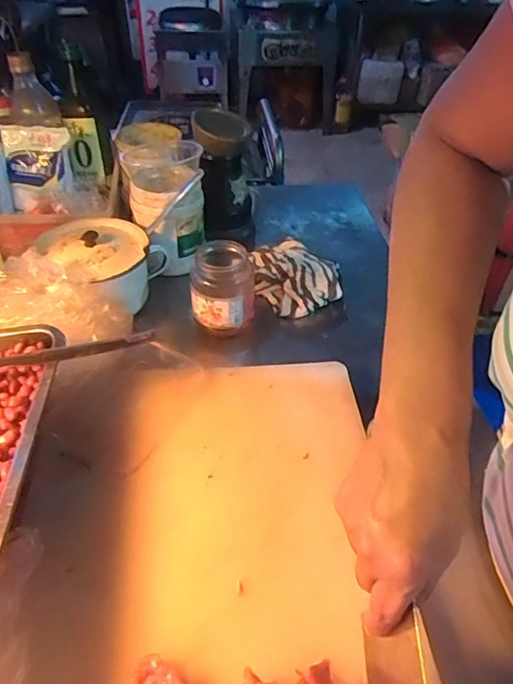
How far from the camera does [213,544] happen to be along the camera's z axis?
475mm

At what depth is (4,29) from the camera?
876 mm

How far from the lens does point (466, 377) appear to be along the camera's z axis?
333 mm

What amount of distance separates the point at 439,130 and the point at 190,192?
18.12 inches

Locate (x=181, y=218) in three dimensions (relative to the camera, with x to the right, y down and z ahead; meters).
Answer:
(-0.109, -0.181, 0.758)

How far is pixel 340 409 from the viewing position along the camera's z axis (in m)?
0.587

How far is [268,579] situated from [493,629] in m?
0.200

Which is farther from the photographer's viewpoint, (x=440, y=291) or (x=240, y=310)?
(x=240, y=310)

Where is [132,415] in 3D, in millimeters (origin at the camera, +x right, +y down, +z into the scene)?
(-136, 80, 577)

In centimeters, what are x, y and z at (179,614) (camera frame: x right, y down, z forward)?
(-6.2, 22.1, 43.2)

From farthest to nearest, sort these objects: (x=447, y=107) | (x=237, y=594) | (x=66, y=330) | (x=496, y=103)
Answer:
(x=66, y=330) → (x=237, y=594) → (x=447, y=107) → (x=496, y=103)

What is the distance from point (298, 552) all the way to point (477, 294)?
10.97 inches

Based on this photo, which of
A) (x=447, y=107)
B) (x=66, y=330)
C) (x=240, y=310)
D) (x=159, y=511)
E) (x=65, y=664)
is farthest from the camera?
(x=240, y=310)

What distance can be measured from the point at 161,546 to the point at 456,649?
10.59 inches

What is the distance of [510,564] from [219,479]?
0.265m

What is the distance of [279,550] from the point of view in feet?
1.556

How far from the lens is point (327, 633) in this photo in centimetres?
42.7

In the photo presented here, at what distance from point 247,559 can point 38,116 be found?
2.337 feet

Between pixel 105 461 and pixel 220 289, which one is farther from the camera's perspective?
pixel 220 289

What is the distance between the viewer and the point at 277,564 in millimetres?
466

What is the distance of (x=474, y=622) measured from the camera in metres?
0.460

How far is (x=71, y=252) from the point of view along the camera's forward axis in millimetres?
674

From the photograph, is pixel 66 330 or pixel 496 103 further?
pixel 66 330
